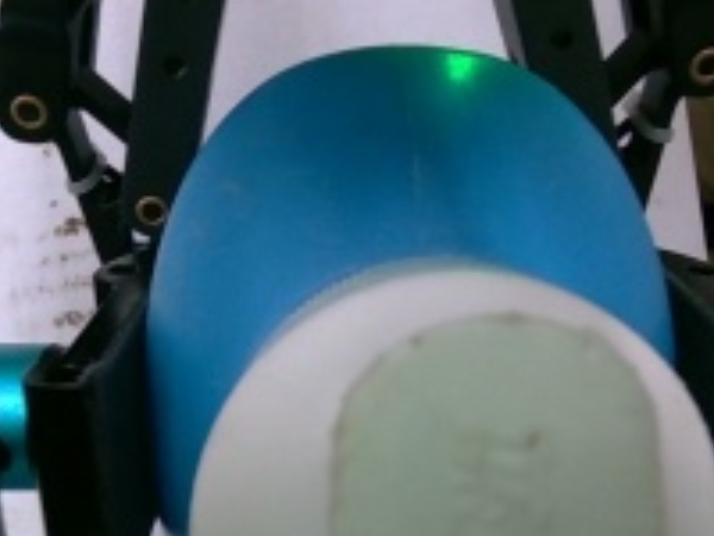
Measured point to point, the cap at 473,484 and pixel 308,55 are 261 mm apart.
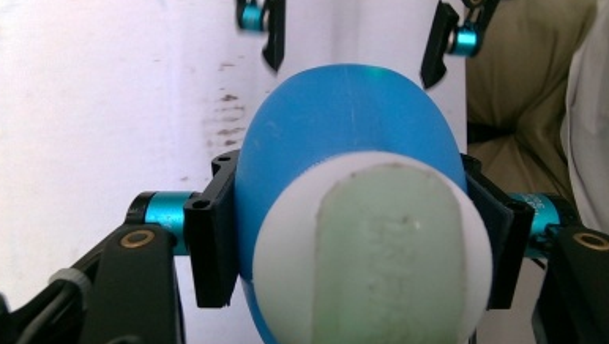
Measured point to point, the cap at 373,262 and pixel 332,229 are 9 mm apart.
